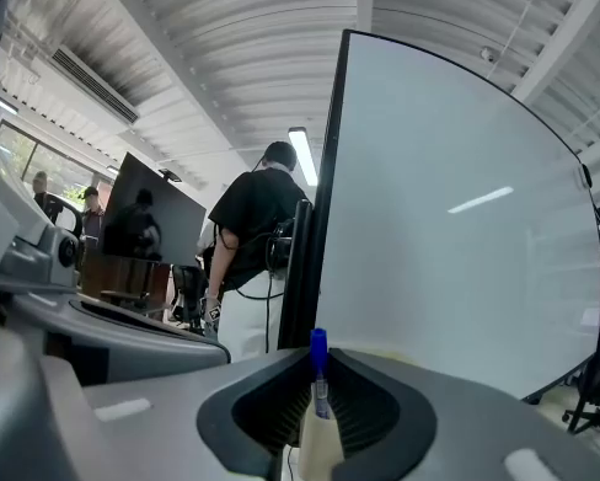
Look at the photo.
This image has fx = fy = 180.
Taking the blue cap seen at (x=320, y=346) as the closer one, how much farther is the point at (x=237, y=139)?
Approximately 241.3 cm.
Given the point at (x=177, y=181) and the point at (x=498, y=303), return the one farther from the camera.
The point at (x=177, y=181) is the more distant one.
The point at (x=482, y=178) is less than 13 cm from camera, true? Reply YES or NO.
NO
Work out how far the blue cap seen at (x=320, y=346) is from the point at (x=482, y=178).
roughly 38.5 cm
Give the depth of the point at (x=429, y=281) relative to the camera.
I'd say 20.4 cm.
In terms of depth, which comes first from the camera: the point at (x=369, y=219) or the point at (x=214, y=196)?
the point at (x=369, y=219)
